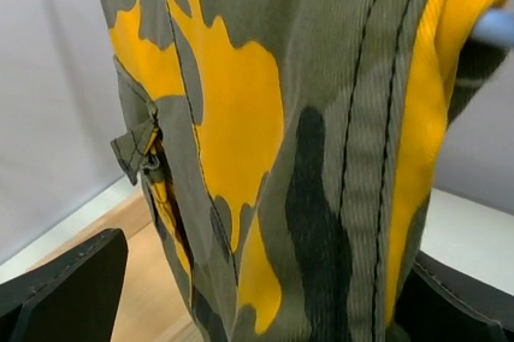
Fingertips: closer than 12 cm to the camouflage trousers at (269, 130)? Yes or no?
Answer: Yes
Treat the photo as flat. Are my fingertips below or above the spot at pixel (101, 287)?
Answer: Above
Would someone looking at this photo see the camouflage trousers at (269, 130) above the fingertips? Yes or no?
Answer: Yes
